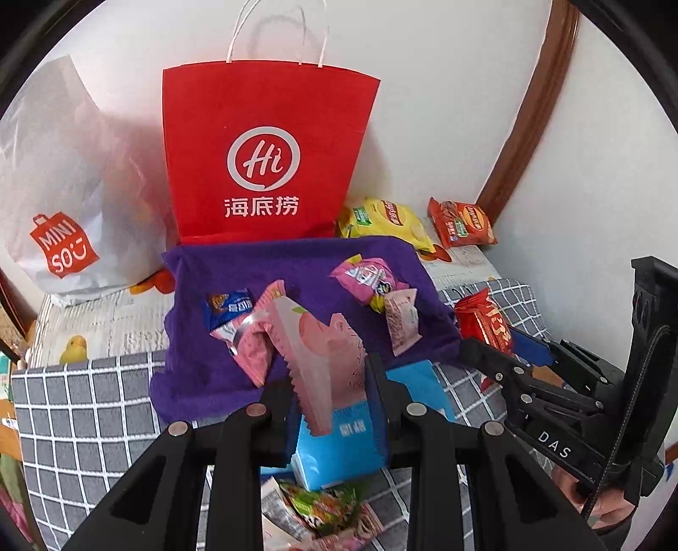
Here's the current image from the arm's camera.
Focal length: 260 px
The spot at (176, 436) appears at a camera distance of two inches.
In the comparison between the spot at (431, 324) and the spot at (204, 167), the closer to the camera is the spot at (204, 167).
Relative to the camera, the spot at (416, 318) sits at a depth of thirteen inches.
